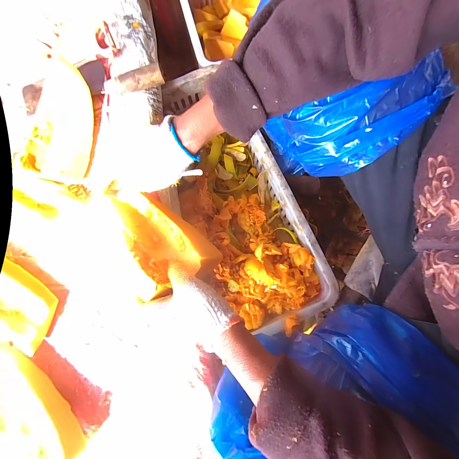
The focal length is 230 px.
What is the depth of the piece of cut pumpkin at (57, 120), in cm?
38.1
